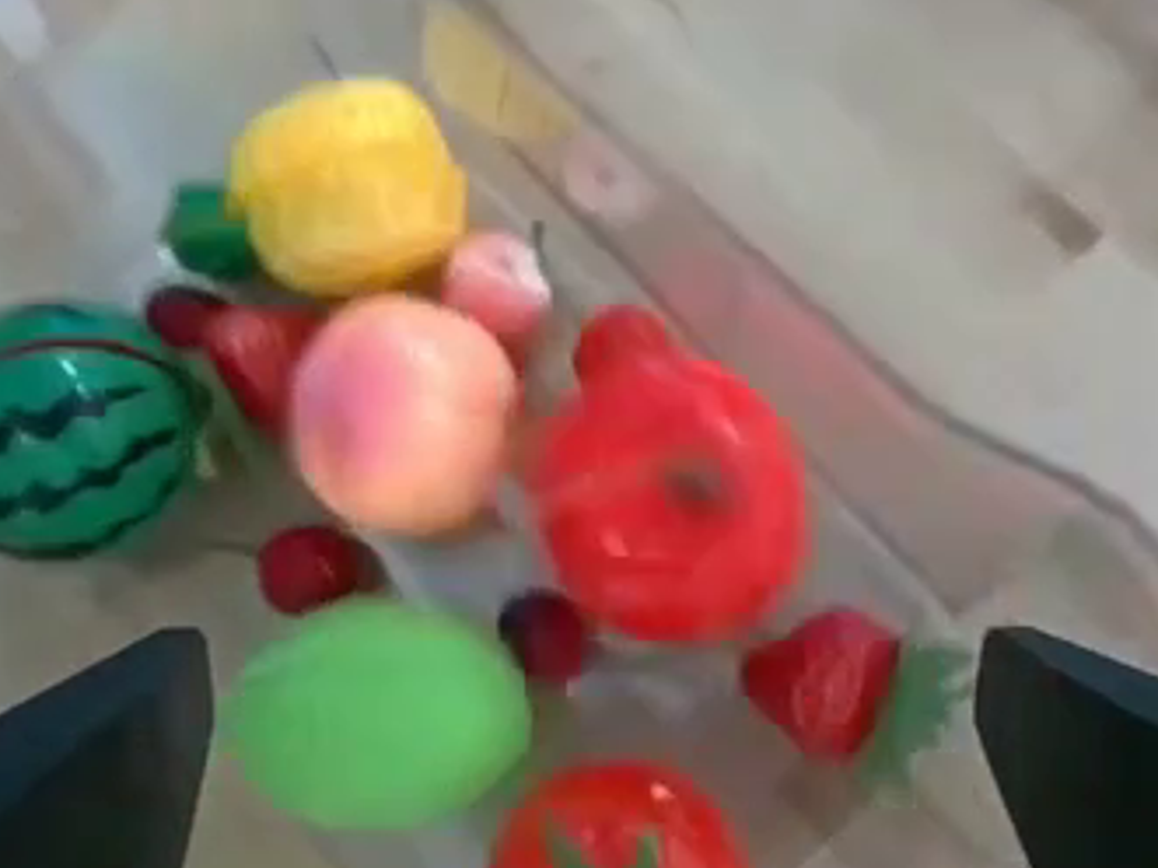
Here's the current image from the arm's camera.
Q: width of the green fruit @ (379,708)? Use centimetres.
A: 5.9 cm
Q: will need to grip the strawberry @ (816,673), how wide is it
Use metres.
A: 0.030 m
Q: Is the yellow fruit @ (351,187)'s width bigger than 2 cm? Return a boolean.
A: True
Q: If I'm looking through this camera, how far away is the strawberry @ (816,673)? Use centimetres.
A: 23.3 cm
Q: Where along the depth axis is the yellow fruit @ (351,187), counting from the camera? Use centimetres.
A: 26.0 cm
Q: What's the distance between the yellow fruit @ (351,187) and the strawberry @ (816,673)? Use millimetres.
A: 148 mm
